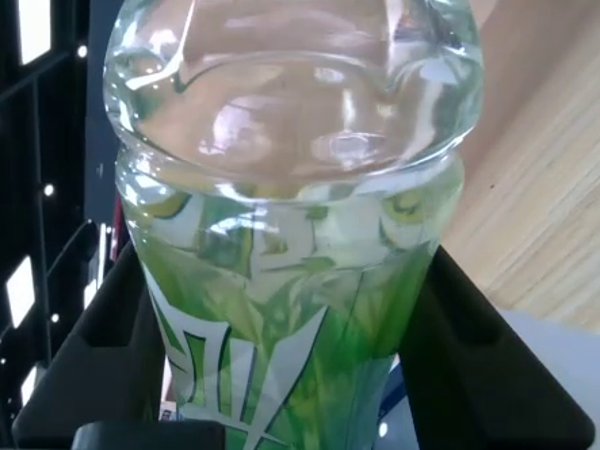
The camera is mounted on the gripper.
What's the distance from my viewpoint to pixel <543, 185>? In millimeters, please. Its depth is about 263 millimeters.
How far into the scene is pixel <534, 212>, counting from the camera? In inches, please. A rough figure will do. 10 inches or so.
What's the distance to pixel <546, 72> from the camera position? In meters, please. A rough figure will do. 0.30 meters.
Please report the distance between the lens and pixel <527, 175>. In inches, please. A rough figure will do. Somewhere near 11 inches.
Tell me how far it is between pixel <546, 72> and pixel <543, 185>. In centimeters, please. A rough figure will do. 8 centimeters
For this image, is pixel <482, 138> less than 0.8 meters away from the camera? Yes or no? Yes.
